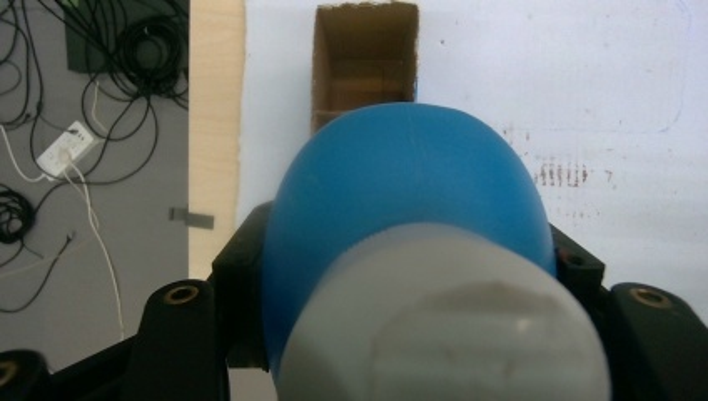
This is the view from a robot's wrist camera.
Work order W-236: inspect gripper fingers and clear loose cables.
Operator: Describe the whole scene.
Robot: Black gripper fingers hold a smooth blue object with a whitish, translucent-looking end close to the camera. Behind it, an open brown cardboard box sits on a white-covered surface with a wooden edge. On the grey floor to the left are tangled black cables and a white power strip.
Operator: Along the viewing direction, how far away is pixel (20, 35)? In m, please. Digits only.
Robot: 1.28
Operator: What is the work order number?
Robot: W-236
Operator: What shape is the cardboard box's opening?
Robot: It is roughly rectangular.
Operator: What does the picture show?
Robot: A robot gripper holds a rounded blue object with a whitish end above a pale work surface, with an open cardboard box nearby.
